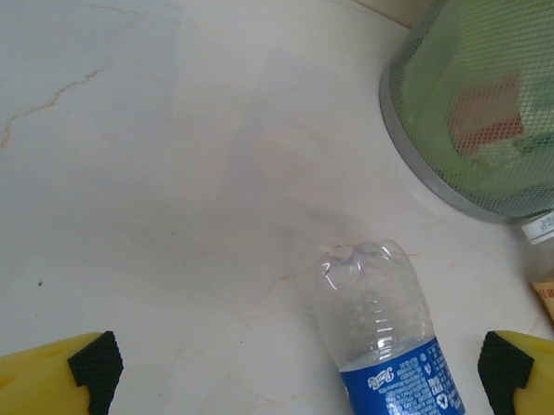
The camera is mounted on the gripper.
With the blue label at (403, 396) as the fixed target, is the blue-labelled bottle at (371, 310) moved down or up in the image? Down
Does the hand show up to the right of the blue label at (403, 396) in the frame? No
Relative to the blue-labelled bottle at (371, 310), is the gripper on the left side? Yes
